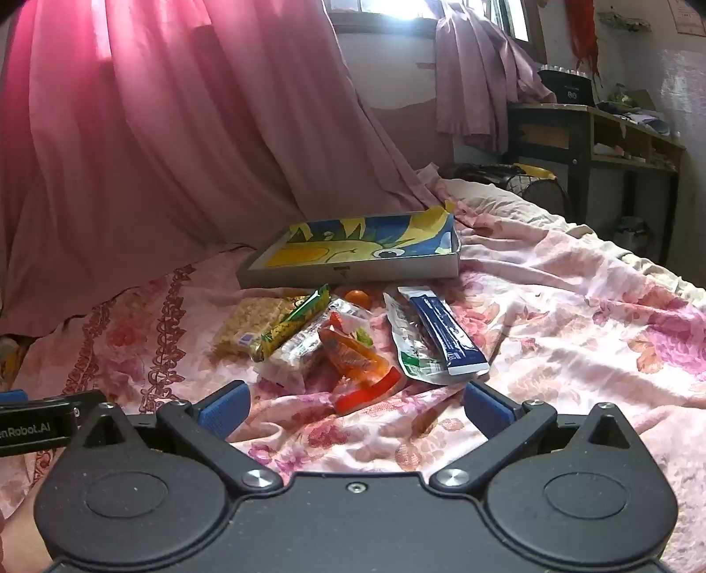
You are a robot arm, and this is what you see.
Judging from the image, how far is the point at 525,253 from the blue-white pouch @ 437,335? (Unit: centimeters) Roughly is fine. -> about 30 cm
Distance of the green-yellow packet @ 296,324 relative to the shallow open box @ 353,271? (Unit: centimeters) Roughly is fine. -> about 14 cm
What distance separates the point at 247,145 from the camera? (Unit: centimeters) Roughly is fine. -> about 73 cm
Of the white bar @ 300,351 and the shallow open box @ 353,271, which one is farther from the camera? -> the shallow open box
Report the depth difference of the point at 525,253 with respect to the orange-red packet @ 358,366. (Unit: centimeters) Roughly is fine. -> about 19 cm
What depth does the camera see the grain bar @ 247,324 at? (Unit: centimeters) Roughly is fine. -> about 42 cm
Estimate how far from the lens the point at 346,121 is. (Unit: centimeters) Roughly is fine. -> about 74 cm
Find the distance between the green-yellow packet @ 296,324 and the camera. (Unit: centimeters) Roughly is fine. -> about 38 cm
